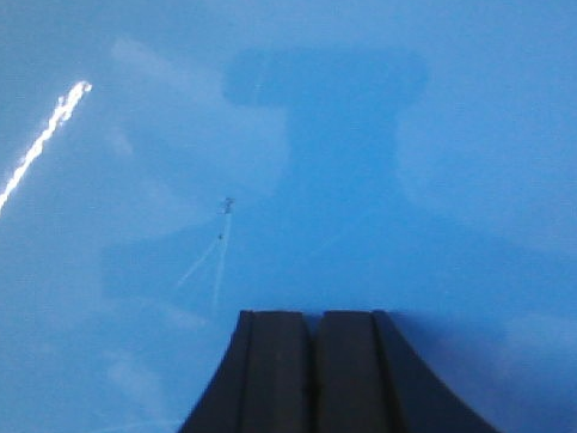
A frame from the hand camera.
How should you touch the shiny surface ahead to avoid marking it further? Gently, without scraping it.
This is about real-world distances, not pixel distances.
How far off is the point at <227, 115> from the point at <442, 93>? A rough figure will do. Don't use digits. Four centimetres
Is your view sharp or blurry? It is rather soft and blurry, with little fine detail.
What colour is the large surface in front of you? It is blue.
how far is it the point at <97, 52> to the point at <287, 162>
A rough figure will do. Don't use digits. Five centimetres
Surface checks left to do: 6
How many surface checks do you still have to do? I have 6 surface checks left to do.
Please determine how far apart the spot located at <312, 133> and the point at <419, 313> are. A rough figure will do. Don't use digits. Four centimetres
